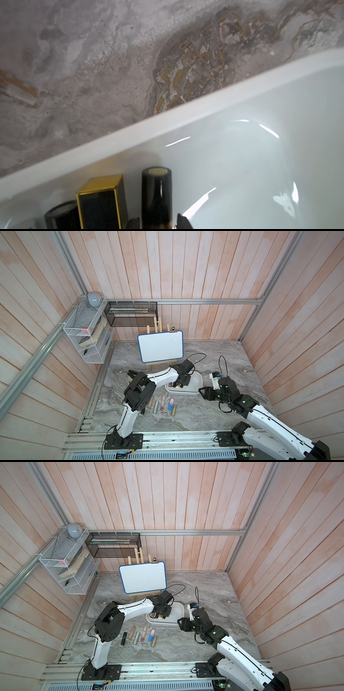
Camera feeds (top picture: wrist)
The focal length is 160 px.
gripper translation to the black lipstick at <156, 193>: 0cm to the left, then 2cm up, then 0cm forward
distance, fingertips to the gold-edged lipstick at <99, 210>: 4cm
